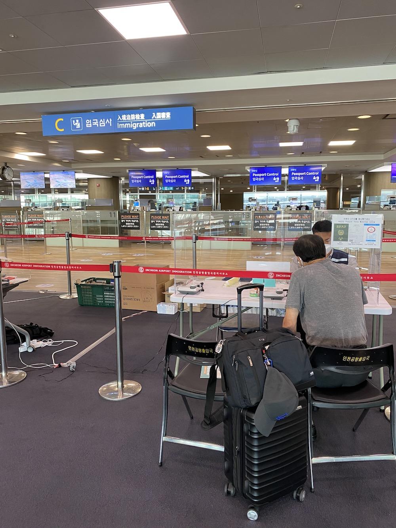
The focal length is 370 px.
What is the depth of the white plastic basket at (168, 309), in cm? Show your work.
Endpoints: (156, 307), (178, 309)
Actual size ≈ 30.8 cm
Size in the image = √((178 - 156)² + (309 - 307)²) = 22 px
Depth = focal length × actual size / size in the image = 370 × 30.8 / 22 = 518.0 cm
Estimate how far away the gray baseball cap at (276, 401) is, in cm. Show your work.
Endpoints: (283, 373), (266, 436)
Actual size ≈ 29.5 cm
Size in the image = √((283 - 266)² + (436 - 373)²) = 65 px
Depth = focal length × actual size / size in the image = 370 × 29.5 / 65 = 167.9 cm
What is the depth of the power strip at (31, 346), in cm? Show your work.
Endpoints: (18, 349), (47, 341)
Actual size ≈ 31.9 cm
Size in the image = √((47 - 18)² + (349 - 341)²) = 30 px
Depth = focal length × actual size / size in the image = 370 × 31.9 / 30 = 393.4 cm
